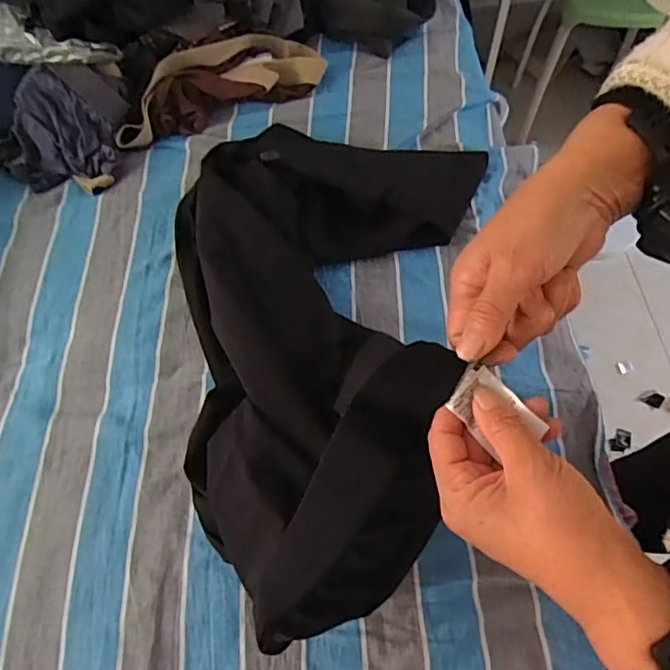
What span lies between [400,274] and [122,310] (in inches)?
12.79

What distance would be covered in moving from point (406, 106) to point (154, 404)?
0.520 metres

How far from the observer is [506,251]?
1.009 ft

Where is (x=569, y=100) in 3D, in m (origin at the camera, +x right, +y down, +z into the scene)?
(0.758, -0.758, 1.821)

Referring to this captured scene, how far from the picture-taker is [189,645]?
495 mm

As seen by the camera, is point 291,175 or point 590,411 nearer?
point 590,411

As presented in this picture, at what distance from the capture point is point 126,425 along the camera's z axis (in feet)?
1.900

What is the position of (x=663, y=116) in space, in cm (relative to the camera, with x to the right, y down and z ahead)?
(17.4, -11.6, 29.8)

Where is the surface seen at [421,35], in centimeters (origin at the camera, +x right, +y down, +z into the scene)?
(12.7, -44.0, 83.1)

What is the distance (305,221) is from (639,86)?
1.307 feet

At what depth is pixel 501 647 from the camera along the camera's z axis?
0.485 m

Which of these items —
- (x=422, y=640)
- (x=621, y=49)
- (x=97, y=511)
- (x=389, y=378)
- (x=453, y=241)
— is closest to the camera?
(x=389, y=378)

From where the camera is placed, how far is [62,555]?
1.744ft

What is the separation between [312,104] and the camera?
0.783 meters

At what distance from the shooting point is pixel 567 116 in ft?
6.065

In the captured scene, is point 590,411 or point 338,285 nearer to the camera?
point 590,411

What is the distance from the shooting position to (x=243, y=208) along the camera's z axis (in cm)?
63.2

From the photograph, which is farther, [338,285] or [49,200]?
[49,200]

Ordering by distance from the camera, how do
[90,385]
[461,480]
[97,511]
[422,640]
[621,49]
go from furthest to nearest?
[621,49], [90,385], [97,511], [422,640], [461,480]

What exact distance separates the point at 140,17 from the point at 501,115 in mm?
512

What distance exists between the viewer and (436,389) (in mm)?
330

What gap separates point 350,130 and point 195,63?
0.221m

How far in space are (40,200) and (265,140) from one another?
29.9 centimetres
